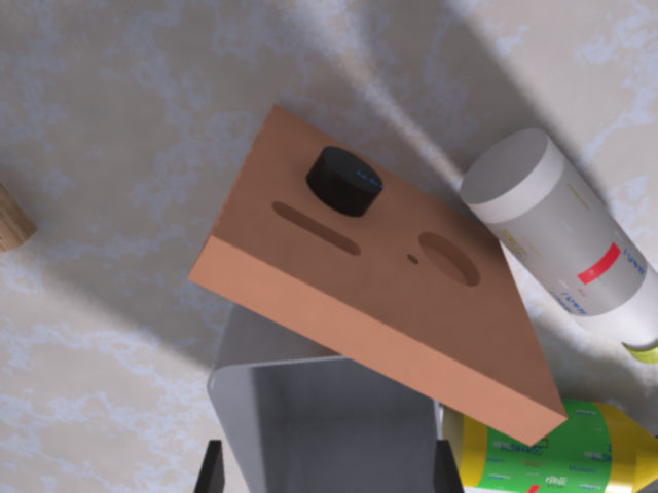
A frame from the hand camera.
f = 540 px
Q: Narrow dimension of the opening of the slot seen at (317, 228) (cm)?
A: 1.1
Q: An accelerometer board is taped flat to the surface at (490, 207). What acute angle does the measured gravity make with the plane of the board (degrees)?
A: 55
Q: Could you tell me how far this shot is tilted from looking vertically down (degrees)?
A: 33
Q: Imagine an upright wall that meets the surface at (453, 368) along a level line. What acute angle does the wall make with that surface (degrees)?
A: 90
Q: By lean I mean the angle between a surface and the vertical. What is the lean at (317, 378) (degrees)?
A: 90
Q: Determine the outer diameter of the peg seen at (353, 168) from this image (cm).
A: 3.3
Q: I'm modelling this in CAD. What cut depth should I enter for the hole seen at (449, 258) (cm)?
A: 0.9
